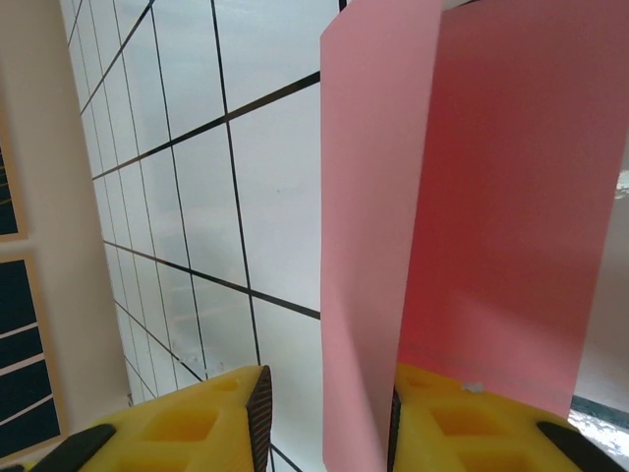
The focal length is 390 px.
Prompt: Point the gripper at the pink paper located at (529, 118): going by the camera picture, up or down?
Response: up

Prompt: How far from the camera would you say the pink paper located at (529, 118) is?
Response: ~92 mm

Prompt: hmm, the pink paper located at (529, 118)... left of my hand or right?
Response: right

